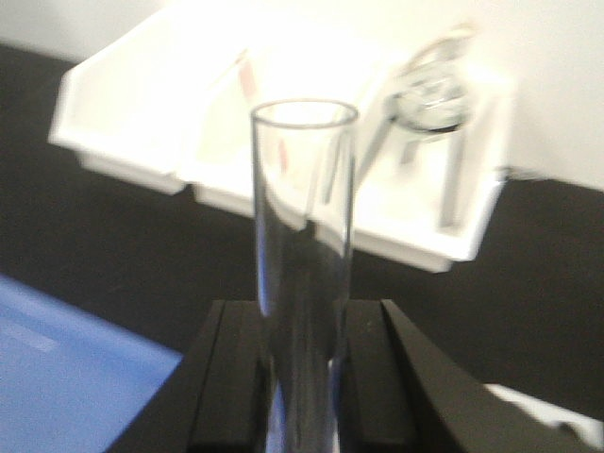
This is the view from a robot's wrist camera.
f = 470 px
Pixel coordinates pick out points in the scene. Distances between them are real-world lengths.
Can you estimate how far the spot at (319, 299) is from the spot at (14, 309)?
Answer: 0.414m
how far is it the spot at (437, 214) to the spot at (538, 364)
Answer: 0.193m
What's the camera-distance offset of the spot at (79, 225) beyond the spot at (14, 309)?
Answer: 0.101m
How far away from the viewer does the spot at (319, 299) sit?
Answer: 0.095m
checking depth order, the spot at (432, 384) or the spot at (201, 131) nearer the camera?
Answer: The spot at (432, 384)
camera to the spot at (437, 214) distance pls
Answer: 0.554m
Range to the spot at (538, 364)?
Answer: 0.430m
